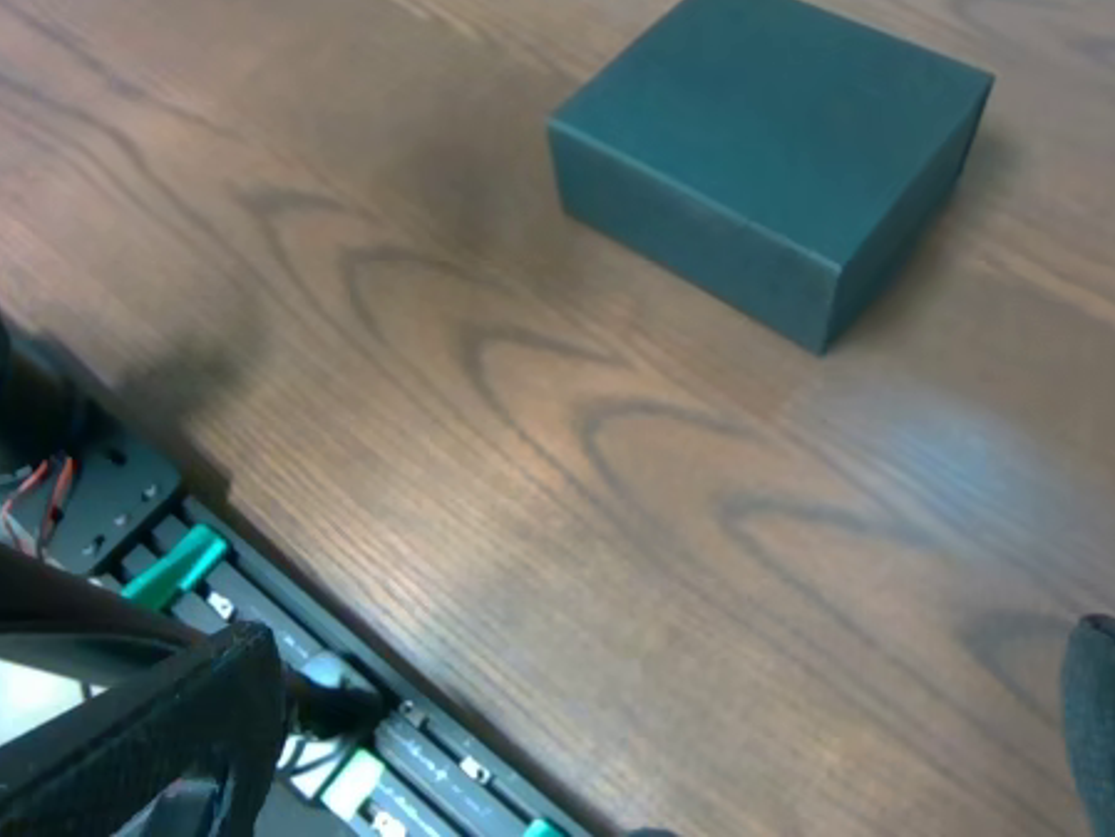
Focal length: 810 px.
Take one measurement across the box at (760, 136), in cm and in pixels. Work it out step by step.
True size ≈ 19.0 cm
Opposite edges: (682, 275), (830, 13)
Size in pixels = √((830 − 682)² + (275 − 13)²) = 301 px
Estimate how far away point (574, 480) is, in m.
0.45
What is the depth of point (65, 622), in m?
0.20
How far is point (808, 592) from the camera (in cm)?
40.6
